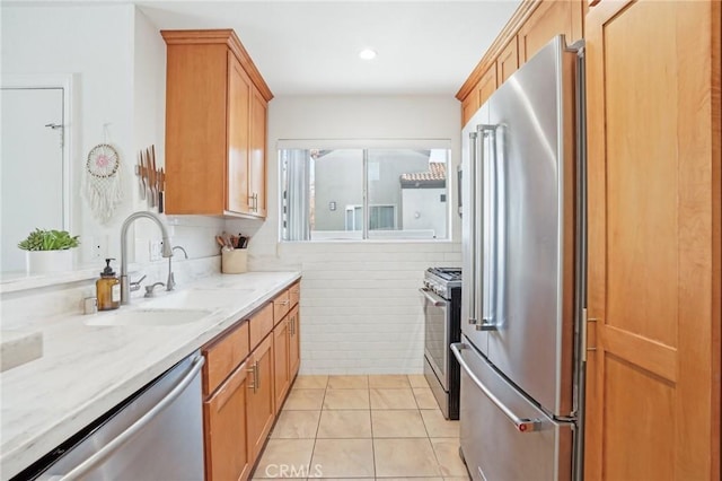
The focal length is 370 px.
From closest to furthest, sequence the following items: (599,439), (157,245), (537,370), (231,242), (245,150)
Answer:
(599,439)
(537,370)
(157,245)
(245,150)
(231,242)

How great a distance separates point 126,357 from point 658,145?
136cm

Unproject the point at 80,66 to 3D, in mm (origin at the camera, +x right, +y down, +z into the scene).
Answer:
(-1481, -921, 1978)

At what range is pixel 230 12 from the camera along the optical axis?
2100mm

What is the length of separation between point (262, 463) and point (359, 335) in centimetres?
151

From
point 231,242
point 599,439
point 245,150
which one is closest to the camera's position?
point 599,439

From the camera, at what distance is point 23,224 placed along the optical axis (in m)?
1.94

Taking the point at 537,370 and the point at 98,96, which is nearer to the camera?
the point at 537,370

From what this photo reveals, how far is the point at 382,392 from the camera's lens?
303 cm

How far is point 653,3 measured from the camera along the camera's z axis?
0.85 meters

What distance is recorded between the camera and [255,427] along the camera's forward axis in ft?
6.08

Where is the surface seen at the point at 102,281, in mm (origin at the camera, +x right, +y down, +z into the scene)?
(-1124, 179, 1625)

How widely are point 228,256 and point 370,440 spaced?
5.99 feet

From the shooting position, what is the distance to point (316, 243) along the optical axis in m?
3.43

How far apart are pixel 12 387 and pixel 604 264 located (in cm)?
140

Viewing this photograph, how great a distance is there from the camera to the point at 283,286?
98.3 inches

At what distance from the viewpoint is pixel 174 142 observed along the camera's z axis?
7.57ft

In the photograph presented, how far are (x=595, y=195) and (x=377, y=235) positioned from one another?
261 cm

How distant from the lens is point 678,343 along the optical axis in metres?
0.76

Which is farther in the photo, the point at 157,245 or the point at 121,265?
the point at 157,245

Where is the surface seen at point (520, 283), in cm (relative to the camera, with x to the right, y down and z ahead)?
(57, 16, 134)

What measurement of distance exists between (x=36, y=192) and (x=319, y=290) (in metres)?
2.10
